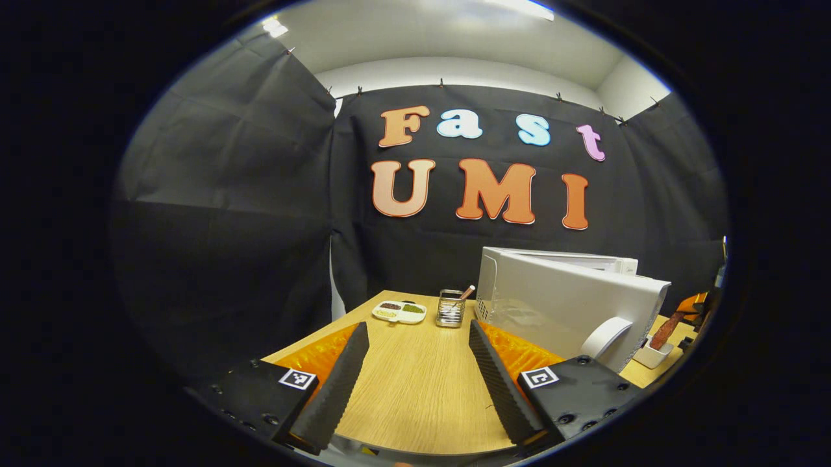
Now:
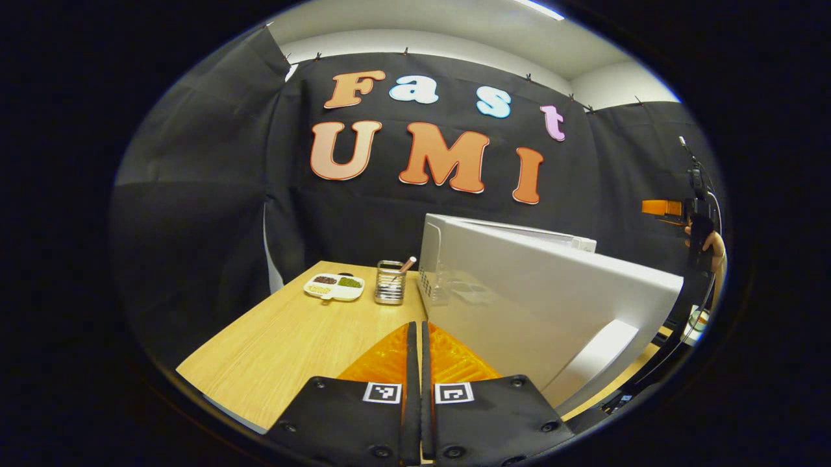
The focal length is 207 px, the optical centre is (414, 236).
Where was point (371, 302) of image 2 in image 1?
[433, 325]
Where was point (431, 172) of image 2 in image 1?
[485, 206]
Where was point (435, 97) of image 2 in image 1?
[479, 131]
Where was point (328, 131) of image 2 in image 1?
[386, 170]
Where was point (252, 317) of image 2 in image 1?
[323, 334]
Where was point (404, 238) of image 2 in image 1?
[463, 269]
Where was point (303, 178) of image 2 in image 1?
[366, 214]
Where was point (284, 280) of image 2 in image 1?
[347, 308]
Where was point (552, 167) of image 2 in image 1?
[597, 190]
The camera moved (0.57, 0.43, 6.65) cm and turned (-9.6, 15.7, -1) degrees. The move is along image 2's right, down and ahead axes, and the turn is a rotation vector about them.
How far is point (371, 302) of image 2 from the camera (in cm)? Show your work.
Same point in image 1: (433, 325)
Lens distortion: too large to triangulate
Depth by eye ≈ 47.0 cm
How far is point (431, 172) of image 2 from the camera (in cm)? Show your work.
Same point in image 1: (485, 206)
Lens distortion: too large to triangulate
Depth by eye ≈ 78.9 cm
